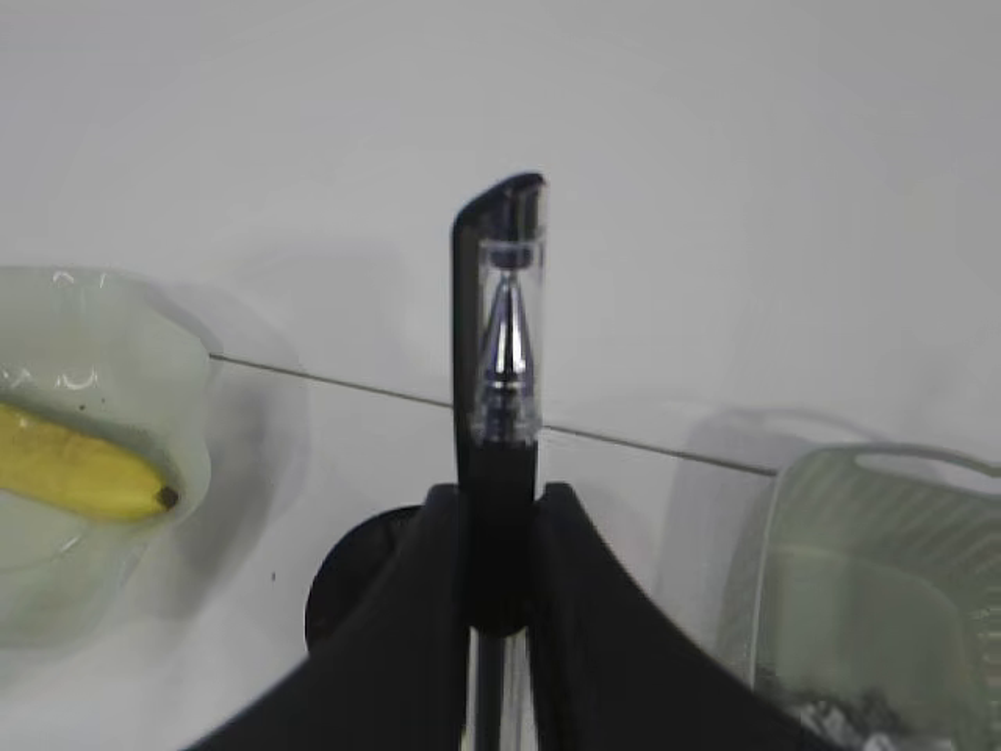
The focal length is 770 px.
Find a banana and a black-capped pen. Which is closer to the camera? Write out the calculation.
Banana: pixel (77, 465), depth: about 37.4 cm
Black-capped pen: pixel (501, 346), depth: about 10.5 cm
Depths: 10.5 < 37.4
Answer: black-capped pen
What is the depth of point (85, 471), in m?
0.37
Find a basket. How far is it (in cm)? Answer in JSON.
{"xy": [878, 532], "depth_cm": 39.7}
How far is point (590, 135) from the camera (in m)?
0.57
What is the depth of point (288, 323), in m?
0.48
